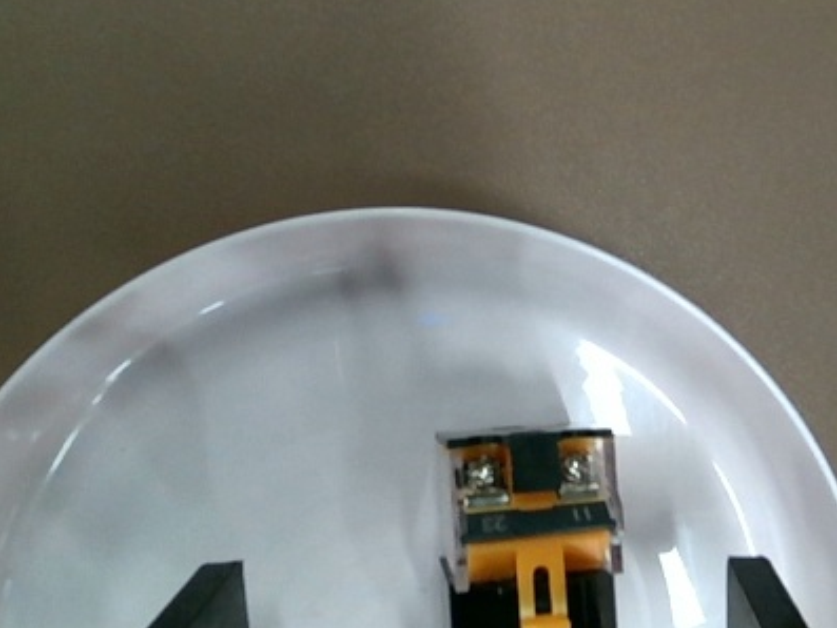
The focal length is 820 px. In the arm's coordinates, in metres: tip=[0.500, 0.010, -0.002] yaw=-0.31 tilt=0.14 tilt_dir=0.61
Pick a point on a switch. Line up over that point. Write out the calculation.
Switch: at (532, 559)
Where the gripper would land: (487, 574)
Gap right in the picture ≈ 0.007 m
Gap up in the picture ≈ 0.015 m
Picture right, in the arm's axes = (cos(yaw), sin(yaw)) = (cos(-0.31), sin(-0.31)) = (0.952, -0.305)
Picture up, in the arm's axes = (-sin(yaw), cos(yaw)) = (0.305, 0.952)
Move = gap right * picture right + gap up * picture up = 0.007 * (0.952, -0.305) + 0.015 * (0.305, 0.952) = (0.011, 0.012) m
Target = tip + move = (0.500, 0.010) + (0.011, 0.012) = (0.511, 0.022) m
Distance to move = sqrt(0.011^2 + 0.012^2) = 0.016 m
Lined up already (within 0.02 m)? 0.016 < 0.02, so yes
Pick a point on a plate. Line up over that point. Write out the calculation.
Plate: at (180, 445)
Where the gripper would land: (487, 574)
Gap right in the picture ≈ -0.059 m
Gap up in the picture ≈ 0.027 m
Picture right, in the arm's axes = (cos(yaw), sin(yaw)) = (cos(-0.31), sin(-0.31)) = (0.952, -0.305)
Picture up, in the arm's axes = (-sin(yaw), cos(yaw)) = (0.305, 0.952)
Move = gap right * picture right + gap up * picture up = -0.059 * (0.952, -0.305) + 0.027 * (0.305, 0.952) = (-0.048, 0.044) m
Target = tip + move = (0.500, 0.010) + (-0.048, 0.044) = (0.452, 0.054) m
Distance to move = sqrt((-0.048)^2 + 0.044^2) = 0.065 m
Lined up already (within 0.02 m)? 0.065 >= 0.02, so no
